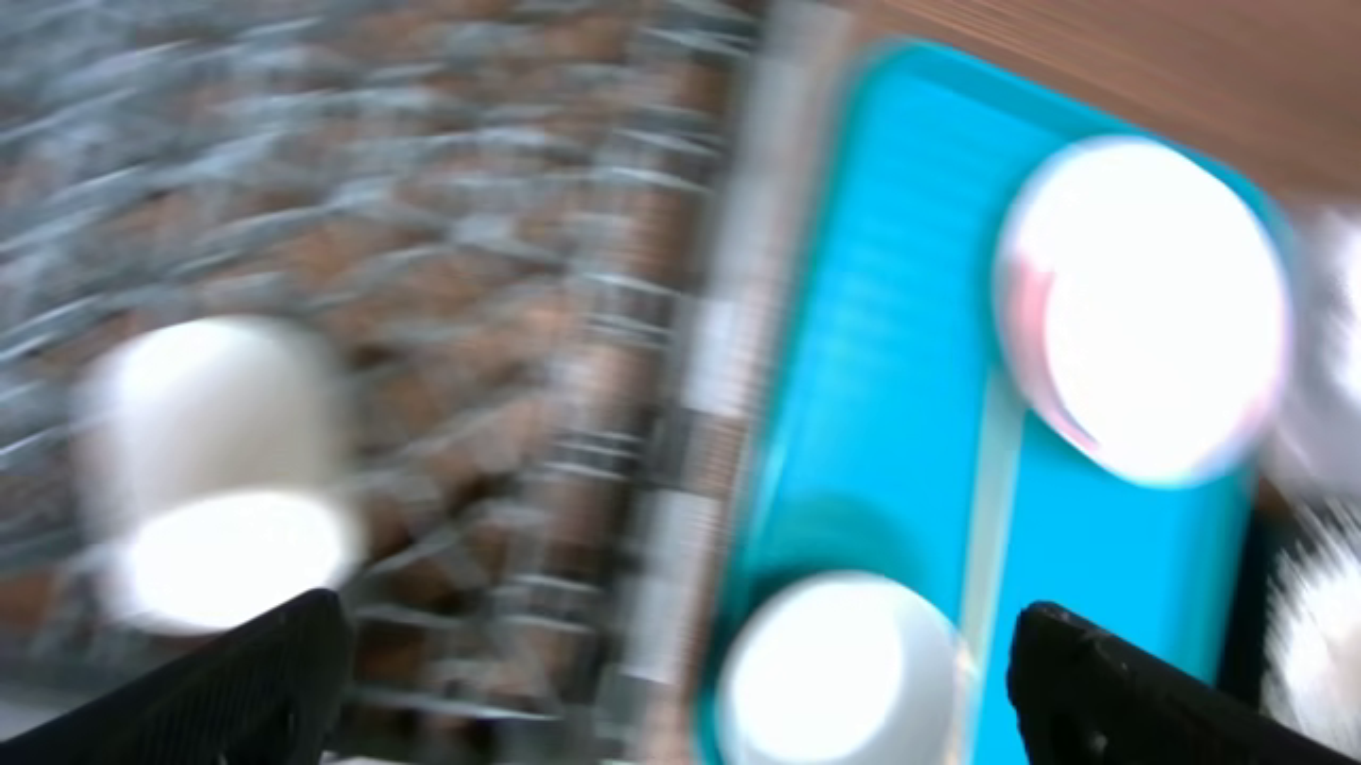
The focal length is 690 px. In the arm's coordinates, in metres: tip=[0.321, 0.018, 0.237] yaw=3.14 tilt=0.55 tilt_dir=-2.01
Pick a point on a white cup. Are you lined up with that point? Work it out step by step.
White cup: pixel (838, 681)
Where the gripper would land: (552, 474)
Gap right in the picture ~ 0.148 m
Gap up in the picture ~ -0.110 m
Picture right, in the arm's axes = (cos(yaw), sin(yaw)) = (cos(3.14), sin(3.14)) = (-1.000, 0.002)
Picture up, in the arm's axes = (-sin(yaw), cos(yaw)) = (-0.002, -1.000)
Move = gap right * picture right + gap up * picture up = 0.148 * (-1.000, 0.002) + (-0.110) * (-0.002, -1.000) = (-0.148, 0.110) m
Goal = tip + move = (0.321, 0.018) + (-0.148, 0.110) = (0.173, 0.128) m
Distance to move = sqrt((-0.148)**2 + 0.110**2) = 0.184 m
Lined up (within 0.02 m)? 0.184 >= 0.02, so no
